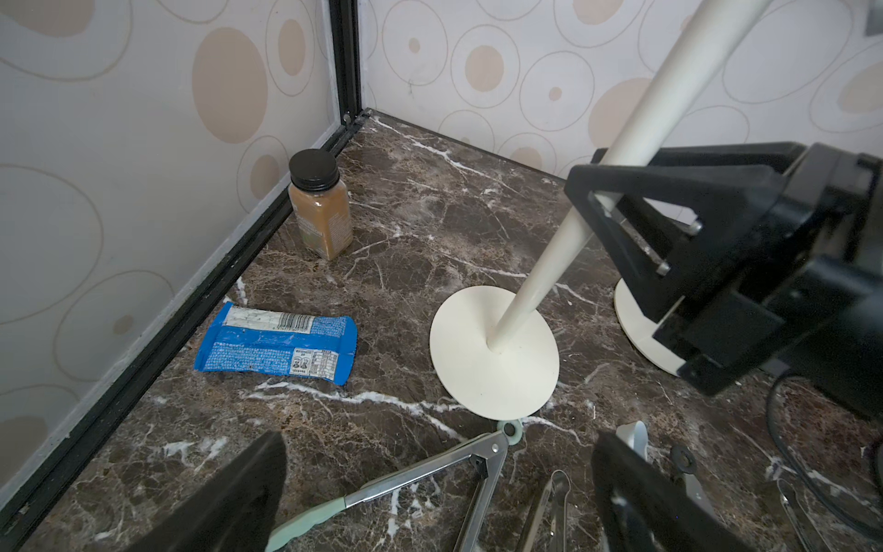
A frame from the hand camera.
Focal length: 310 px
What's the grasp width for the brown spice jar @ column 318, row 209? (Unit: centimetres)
5.4
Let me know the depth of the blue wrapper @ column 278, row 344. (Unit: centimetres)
28.3
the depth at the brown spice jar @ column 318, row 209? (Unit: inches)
11.5
